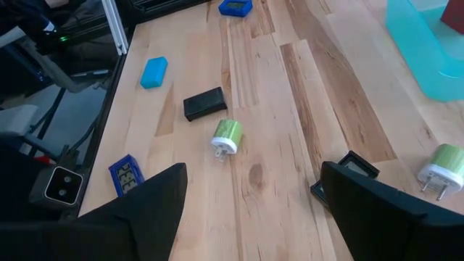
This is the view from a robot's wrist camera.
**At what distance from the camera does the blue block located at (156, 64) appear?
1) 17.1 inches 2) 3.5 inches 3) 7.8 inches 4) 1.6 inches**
1

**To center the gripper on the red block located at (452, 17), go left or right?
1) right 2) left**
1

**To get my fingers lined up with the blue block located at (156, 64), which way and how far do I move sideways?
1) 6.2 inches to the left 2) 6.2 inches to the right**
1

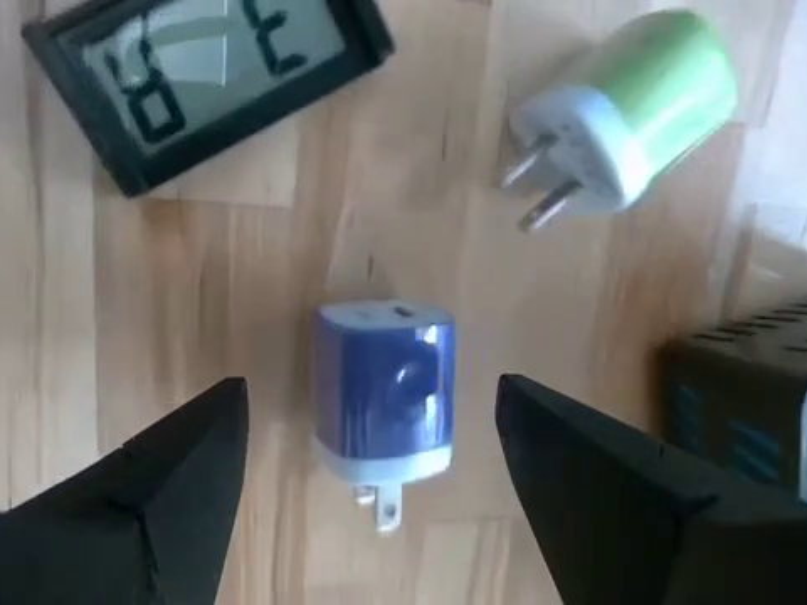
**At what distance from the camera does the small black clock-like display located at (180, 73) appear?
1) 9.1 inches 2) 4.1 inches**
2

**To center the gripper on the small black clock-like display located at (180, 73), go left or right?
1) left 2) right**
1

